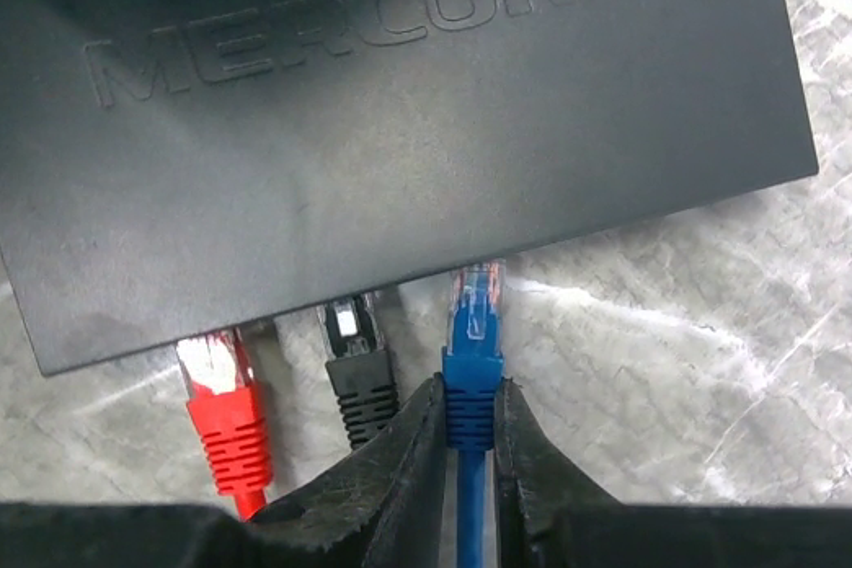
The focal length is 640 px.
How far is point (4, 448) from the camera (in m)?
0.141
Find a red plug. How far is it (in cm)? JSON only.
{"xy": [227, 413], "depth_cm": 13.5}
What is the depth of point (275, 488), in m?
0.149
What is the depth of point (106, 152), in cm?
11.6
